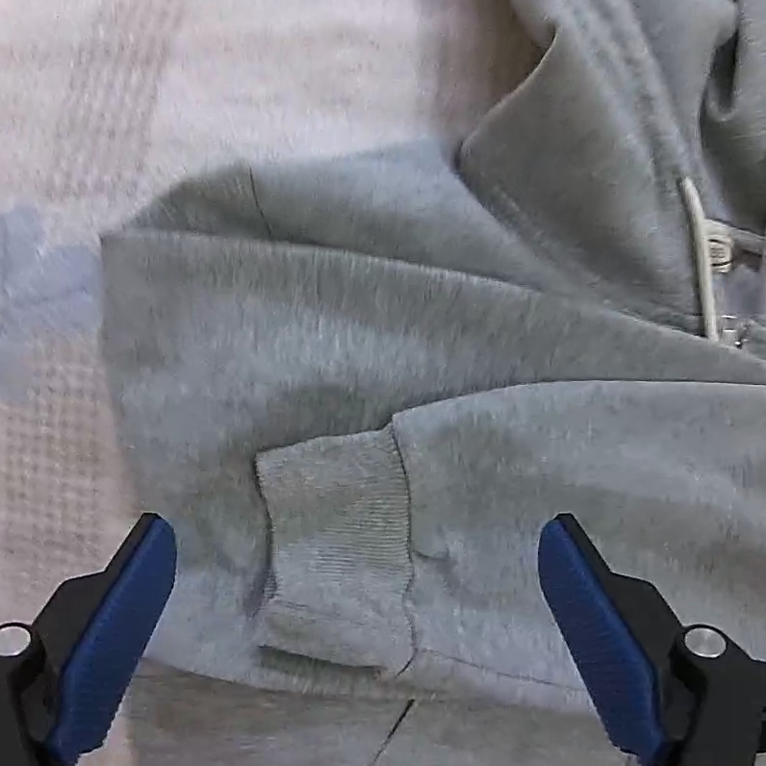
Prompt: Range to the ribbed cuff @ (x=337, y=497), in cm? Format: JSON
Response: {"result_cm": 21.6}

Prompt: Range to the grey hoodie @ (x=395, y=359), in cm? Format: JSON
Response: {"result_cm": 21.9}

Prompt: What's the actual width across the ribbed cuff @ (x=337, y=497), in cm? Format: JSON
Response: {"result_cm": 5.2}

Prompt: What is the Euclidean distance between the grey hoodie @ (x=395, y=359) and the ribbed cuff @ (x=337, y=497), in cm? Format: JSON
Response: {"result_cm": 5.5}

